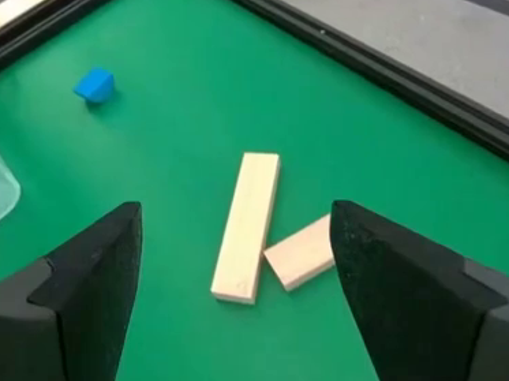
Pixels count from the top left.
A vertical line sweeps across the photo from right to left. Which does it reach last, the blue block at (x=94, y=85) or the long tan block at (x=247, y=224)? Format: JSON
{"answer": "the blue block"}
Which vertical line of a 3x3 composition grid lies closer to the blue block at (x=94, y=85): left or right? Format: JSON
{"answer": "left"}
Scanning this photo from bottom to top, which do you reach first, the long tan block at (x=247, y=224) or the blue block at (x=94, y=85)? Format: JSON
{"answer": "the long tan block"}
